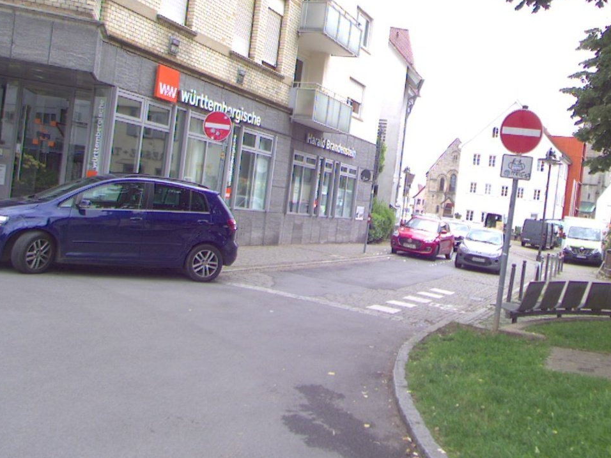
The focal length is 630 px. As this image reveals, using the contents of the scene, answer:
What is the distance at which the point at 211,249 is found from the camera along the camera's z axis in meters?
10.8

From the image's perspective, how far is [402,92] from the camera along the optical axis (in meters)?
32.4

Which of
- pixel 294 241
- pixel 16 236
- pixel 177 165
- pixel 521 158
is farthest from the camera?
pixel 294 241

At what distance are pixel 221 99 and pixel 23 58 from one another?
5.42m

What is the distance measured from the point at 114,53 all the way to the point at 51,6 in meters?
1.51

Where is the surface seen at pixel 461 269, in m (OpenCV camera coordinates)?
(5.31, 1.34, 21.01)

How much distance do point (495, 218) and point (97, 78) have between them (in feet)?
188

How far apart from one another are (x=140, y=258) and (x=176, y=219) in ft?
2.60

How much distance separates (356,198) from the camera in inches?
978

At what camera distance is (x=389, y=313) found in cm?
1027

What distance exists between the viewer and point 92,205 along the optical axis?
32.1 feet

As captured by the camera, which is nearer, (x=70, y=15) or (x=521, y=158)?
(x=521, y=158)

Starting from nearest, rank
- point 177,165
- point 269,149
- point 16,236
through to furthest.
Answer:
point 16,236 < point 177,165 < point 269,149

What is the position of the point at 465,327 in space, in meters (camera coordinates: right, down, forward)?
(2.30, 1.36, 8.88)

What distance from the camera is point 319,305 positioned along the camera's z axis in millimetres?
9994

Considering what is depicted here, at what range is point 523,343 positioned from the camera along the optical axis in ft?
25.1

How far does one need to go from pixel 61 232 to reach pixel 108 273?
1.25 m

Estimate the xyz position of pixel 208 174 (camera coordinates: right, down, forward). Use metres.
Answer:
(-2.51, -1.41, 17.04)

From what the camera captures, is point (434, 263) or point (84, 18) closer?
point (84, 18)

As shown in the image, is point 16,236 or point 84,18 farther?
point 84,18

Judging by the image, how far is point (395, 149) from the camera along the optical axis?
3253 cm

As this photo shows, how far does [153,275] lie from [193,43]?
6.14 m

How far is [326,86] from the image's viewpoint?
21525mm
